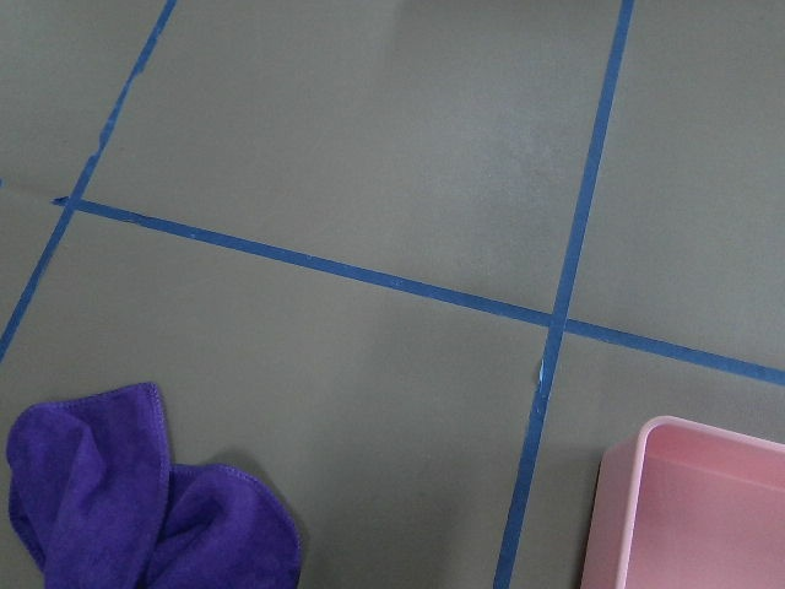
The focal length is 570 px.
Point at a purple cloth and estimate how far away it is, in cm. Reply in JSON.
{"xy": [107, 515], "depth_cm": 37.5}
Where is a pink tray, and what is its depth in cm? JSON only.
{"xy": [691, 500], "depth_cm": 36.6}
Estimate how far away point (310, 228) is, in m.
0.45
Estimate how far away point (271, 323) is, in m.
0.43
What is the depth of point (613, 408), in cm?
39.2
